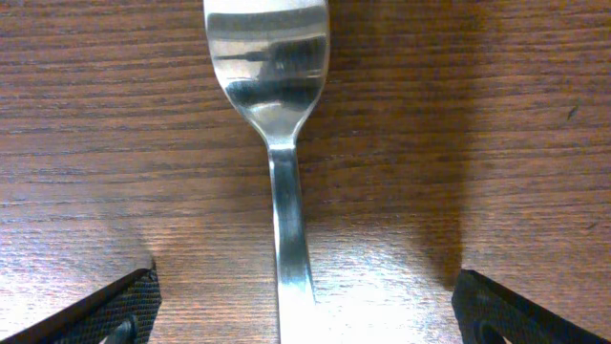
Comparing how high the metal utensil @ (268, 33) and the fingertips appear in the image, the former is higher.
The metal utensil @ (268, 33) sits 2.8 in from the gripper's fingertips.
